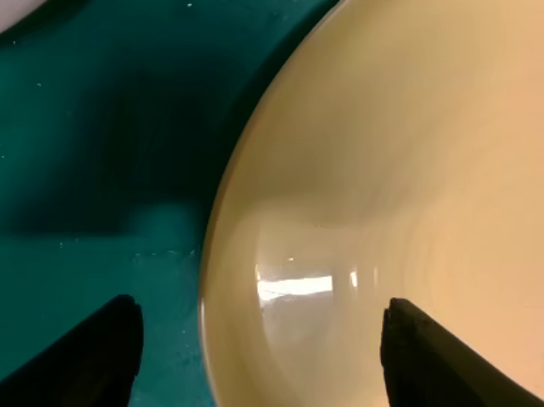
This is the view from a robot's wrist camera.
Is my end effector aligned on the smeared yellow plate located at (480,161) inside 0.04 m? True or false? false
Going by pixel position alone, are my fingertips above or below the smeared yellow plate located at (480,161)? below
